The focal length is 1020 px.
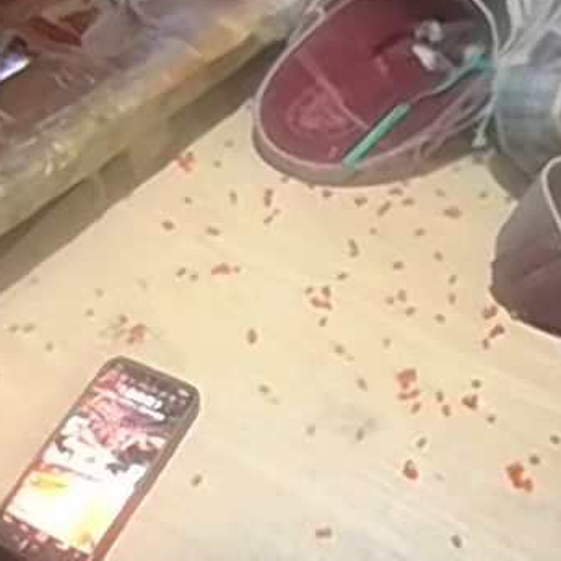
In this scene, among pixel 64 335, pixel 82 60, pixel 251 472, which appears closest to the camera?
pixel 251 472

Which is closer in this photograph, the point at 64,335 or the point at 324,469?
the point at 324,469

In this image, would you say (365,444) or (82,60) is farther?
(82,60)

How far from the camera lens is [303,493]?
70.6cm

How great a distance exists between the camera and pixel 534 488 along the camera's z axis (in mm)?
715

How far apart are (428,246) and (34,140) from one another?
337mm

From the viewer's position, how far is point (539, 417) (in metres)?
0.755

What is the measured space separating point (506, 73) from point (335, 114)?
15.4 centimetres

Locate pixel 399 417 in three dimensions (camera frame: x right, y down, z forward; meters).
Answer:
(0.084, 0.098, 0.750)

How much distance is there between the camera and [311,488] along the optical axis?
0.709m

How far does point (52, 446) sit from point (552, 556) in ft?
1.115

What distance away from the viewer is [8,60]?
87.8cm

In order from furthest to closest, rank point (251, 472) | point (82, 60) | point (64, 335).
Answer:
point (82, 60) > point (64, 335) > point (251, 472)

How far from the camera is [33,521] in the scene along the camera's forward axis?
67.7 cm

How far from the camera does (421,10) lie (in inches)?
40.39

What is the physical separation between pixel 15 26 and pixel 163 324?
0.338m

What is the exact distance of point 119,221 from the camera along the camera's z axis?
34.61 inches

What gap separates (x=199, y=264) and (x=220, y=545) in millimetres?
254

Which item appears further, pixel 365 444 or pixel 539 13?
pixel 539 13

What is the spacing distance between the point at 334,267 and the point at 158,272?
14.5cm

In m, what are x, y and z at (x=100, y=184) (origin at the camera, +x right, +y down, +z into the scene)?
(-0.155, -0.083, 0.869)

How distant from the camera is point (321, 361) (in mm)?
783

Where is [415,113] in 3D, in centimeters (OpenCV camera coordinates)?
(12.0, -15.0, 92.4)
